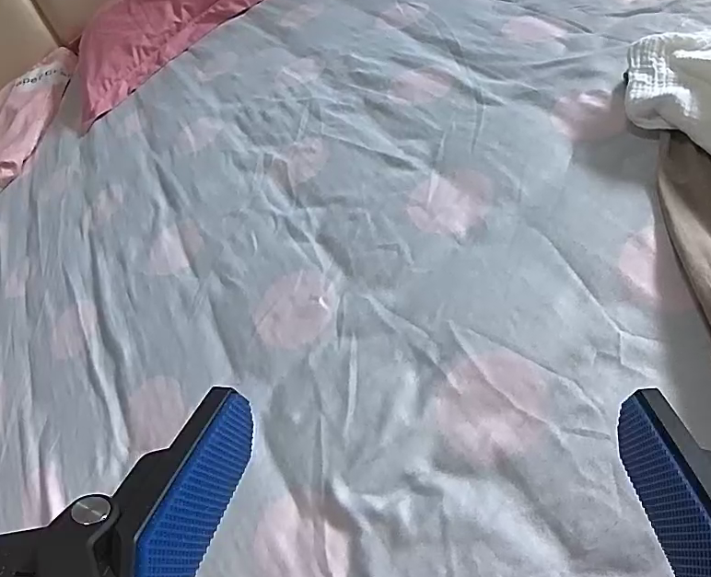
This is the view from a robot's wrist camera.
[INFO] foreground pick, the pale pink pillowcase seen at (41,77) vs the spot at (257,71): The spot at (257,71).
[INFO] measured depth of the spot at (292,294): 46 cm.
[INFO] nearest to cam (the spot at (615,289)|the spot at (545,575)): The spot at (545,575).
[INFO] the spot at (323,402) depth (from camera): 39 cm.
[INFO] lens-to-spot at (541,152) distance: 44 cm.
